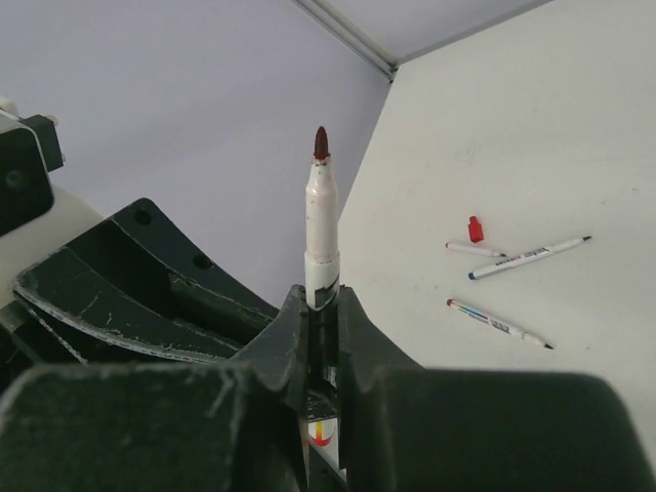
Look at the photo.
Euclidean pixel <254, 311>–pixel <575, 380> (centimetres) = 13
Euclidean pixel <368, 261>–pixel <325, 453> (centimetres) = 30
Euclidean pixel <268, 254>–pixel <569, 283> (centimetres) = 54
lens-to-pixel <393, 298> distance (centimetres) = 58
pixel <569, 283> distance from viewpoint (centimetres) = 39
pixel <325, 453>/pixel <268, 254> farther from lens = pixel <268, 254>
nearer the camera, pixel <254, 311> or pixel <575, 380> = pixel <575, 380>
